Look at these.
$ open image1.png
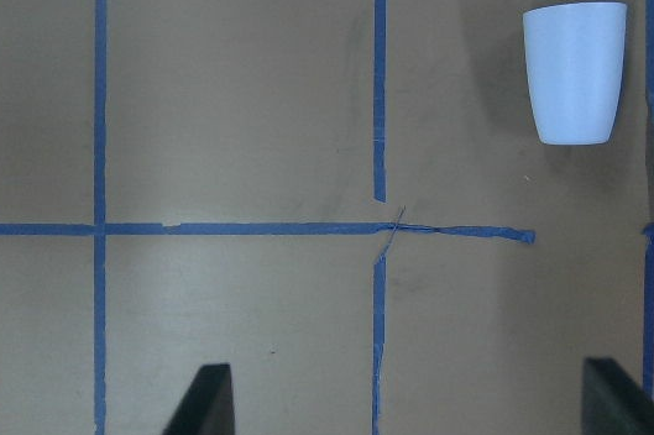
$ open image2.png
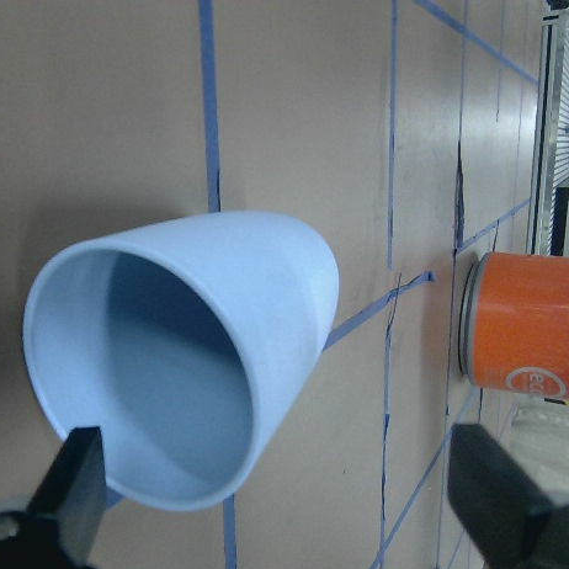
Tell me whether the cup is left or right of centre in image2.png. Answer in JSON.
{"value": "left"}
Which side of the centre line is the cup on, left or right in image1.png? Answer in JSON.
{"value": "right"}
